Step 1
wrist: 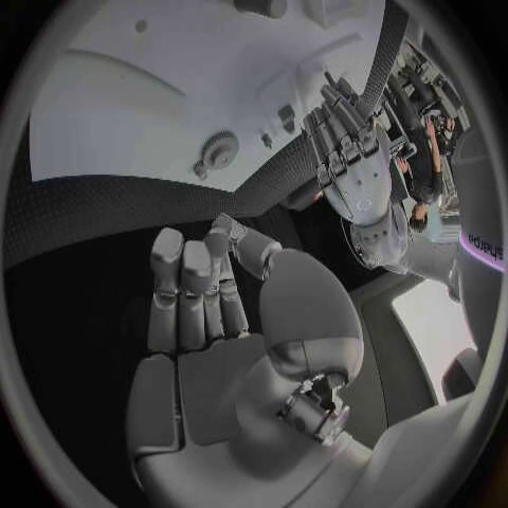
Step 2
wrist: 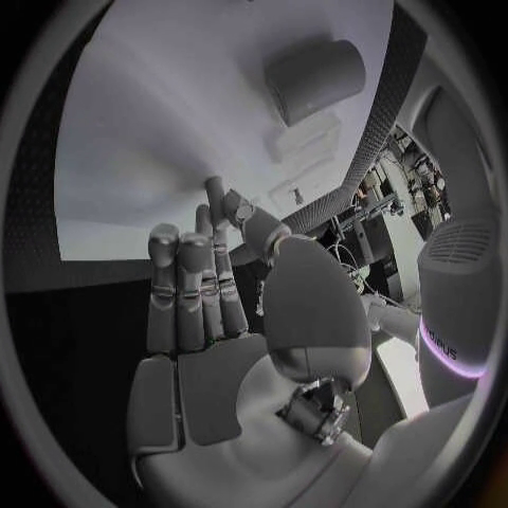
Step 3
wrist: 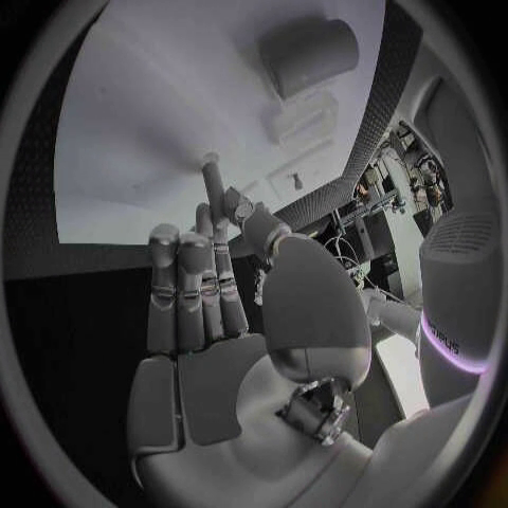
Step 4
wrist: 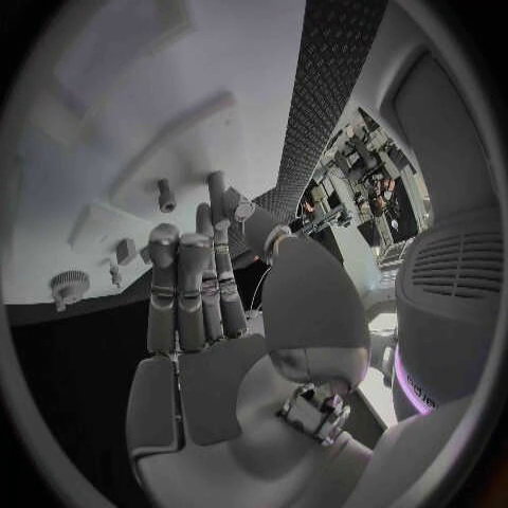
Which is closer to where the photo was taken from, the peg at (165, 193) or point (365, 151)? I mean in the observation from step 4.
The peg at (165, 193)
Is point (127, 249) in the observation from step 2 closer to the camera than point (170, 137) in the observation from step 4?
No
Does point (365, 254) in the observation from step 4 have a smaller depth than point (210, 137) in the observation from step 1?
No
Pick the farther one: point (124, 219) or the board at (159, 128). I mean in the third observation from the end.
Point (124, 219)
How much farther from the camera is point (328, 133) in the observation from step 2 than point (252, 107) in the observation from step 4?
4.3 centimetres
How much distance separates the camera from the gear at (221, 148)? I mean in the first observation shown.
About 18.3 centimetres
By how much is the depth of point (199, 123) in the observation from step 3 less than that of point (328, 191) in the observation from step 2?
20.2 centimetres
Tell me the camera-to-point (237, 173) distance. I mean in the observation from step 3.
About 17.0 centimetres
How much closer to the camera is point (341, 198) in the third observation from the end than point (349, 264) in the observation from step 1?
192.5 centimetres
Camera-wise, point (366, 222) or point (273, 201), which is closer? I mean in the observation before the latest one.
Point (273, 201)
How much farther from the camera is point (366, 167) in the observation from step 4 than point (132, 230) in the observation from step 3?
143.4 centimetres
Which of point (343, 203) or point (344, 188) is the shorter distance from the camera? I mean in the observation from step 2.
Point (344, 188)
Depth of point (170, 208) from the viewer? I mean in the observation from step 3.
About 17.1 centimetres
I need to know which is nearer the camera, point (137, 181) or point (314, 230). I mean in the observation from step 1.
Point (137, 181)
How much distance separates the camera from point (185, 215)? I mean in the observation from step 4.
About 15.8 centimetres
